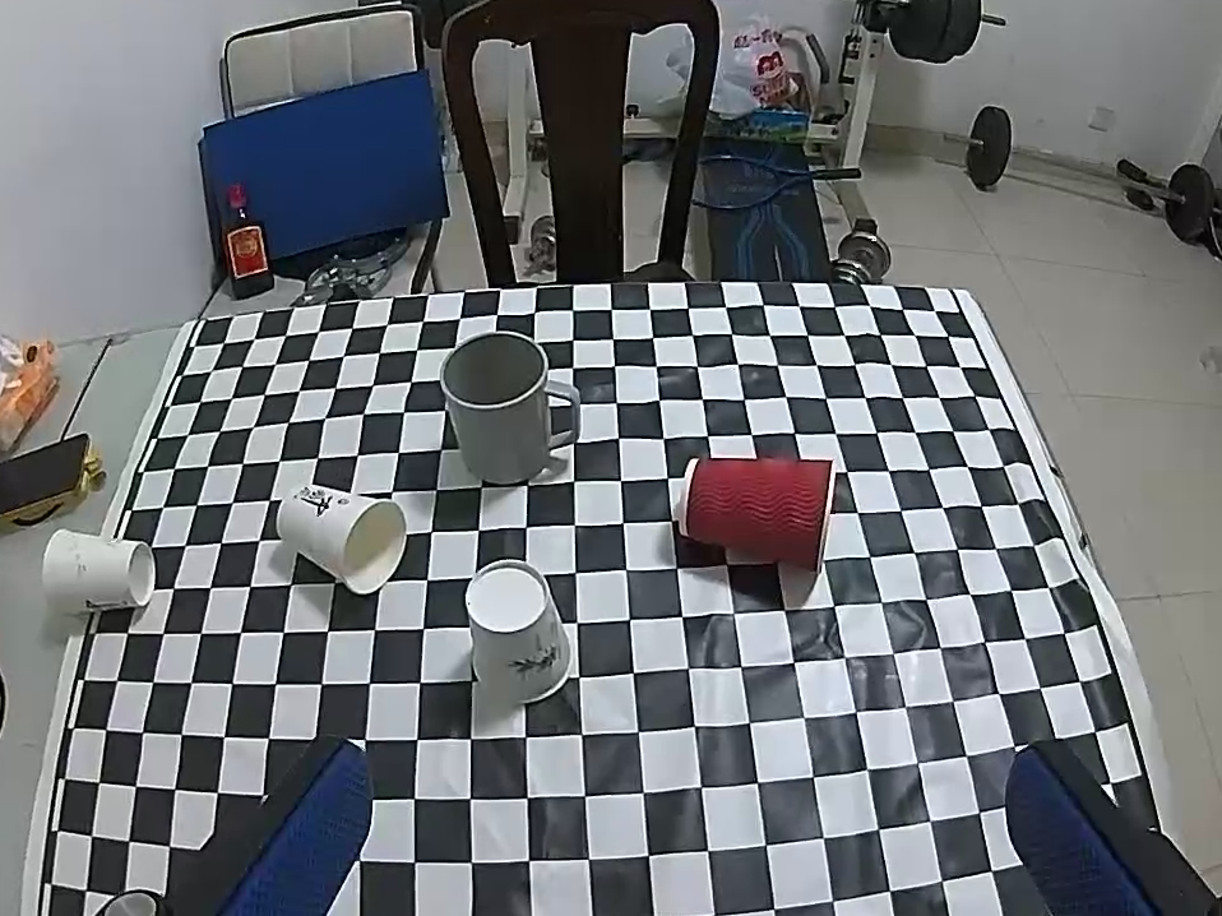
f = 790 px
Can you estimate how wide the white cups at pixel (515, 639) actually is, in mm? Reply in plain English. Measured across, the white cups at pixel (515, 639) comes to 60 millimeters.
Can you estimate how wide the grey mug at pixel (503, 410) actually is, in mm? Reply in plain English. Measured across, the grey mug at pixel (503, 410) comes to 94 millimeters.
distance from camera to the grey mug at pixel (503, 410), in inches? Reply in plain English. The depth of the grey mug at pixel (503, 410) is 22.0 inches.
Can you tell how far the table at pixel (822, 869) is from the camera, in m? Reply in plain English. In this image, the depth of the table at pixel (822, 869) is roughly 0.467 meters.
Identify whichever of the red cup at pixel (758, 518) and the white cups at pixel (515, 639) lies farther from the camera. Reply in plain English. From the camera's viewpoint, the farther of the red cup at pixel (758, 518) and the white cups at pixel (515, 639) is the red cup.
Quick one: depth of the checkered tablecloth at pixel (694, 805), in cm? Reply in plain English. Seen from the camera, the checkered tablecloth at pixel (694, 805) lies at a depth of 48.9 centimeters.
